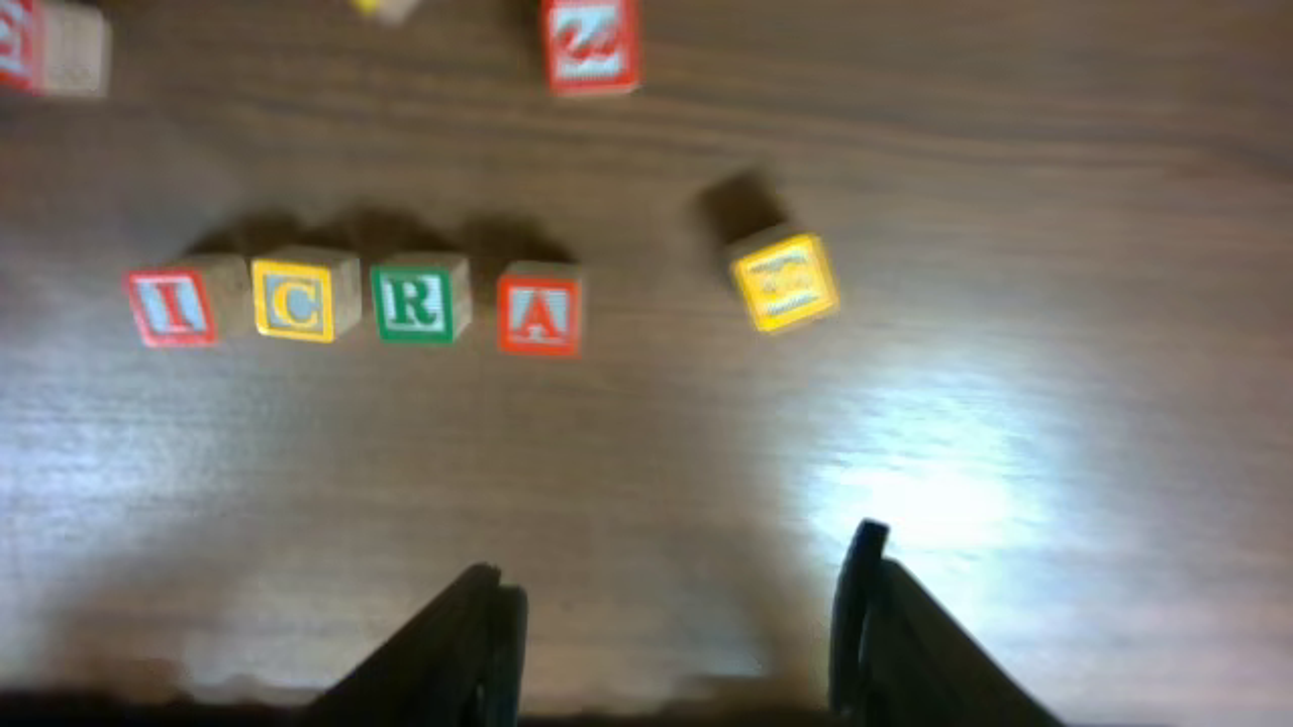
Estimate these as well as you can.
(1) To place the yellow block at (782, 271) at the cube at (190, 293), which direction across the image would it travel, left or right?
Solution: Left
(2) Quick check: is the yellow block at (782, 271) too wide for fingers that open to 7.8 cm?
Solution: No
